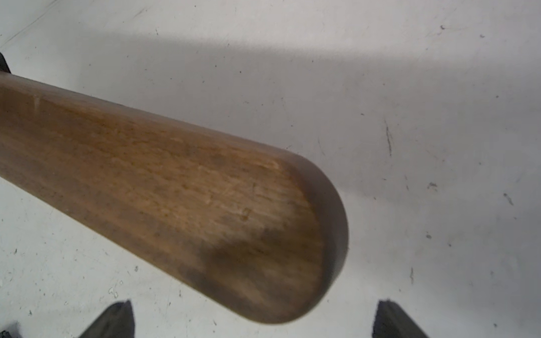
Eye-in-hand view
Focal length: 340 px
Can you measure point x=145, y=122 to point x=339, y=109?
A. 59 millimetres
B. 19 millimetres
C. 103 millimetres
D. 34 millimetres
C
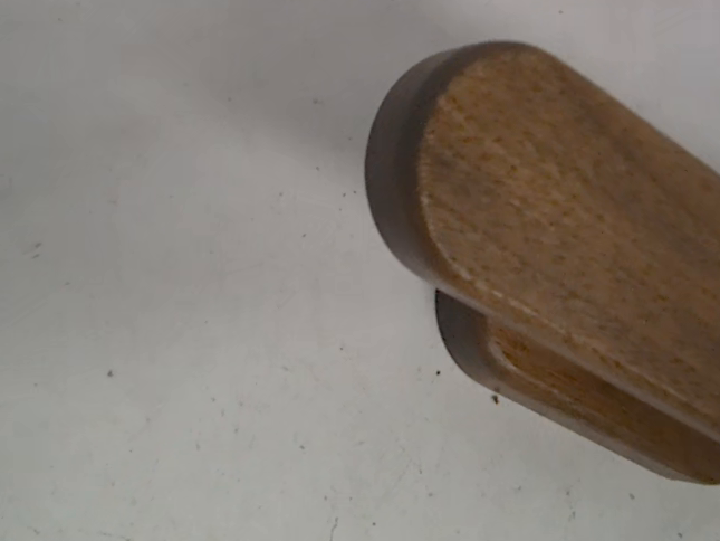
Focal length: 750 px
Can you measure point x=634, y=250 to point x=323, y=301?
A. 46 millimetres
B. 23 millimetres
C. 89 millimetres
C
